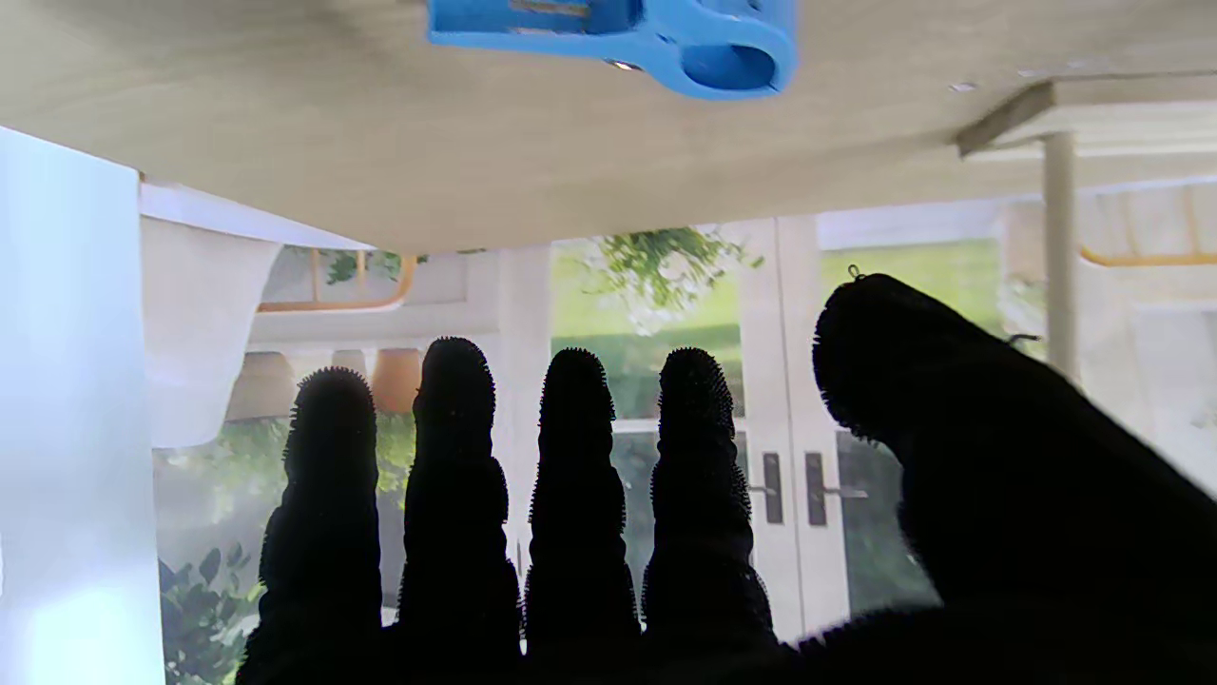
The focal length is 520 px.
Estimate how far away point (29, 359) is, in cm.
46.9
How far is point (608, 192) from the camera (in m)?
0.437
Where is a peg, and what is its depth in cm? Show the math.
Location: (666, 32)
Endpoints: (492, 50), (796, 50)
Size in pixels = 796 − 492 = 304 px
Physical size ≈ 11.6 cm
Depth = focal length × physical size ÷ size in pixels = 520 × 11.6 ÷ 304 = 19.8 cm
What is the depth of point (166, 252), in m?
0.546
